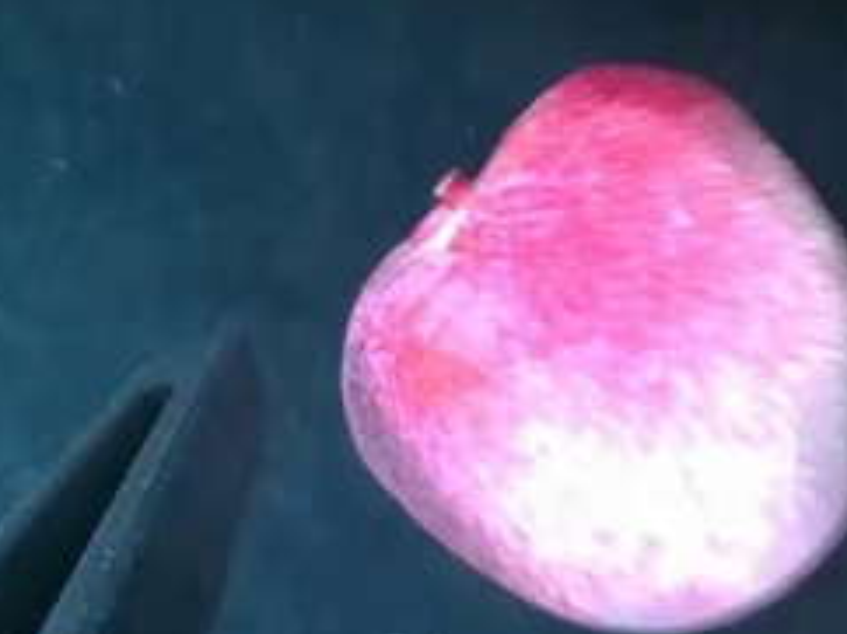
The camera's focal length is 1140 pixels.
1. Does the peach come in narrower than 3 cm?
No.
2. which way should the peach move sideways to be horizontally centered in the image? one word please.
Left.
